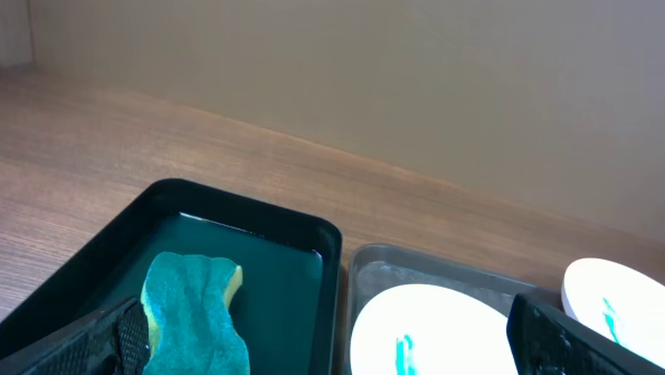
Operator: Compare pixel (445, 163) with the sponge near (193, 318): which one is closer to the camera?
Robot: The sponge near (193, 318)
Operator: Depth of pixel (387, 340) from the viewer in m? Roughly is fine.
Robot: 0.30 m
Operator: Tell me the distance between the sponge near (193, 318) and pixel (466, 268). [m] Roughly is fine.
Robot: 0.29 m
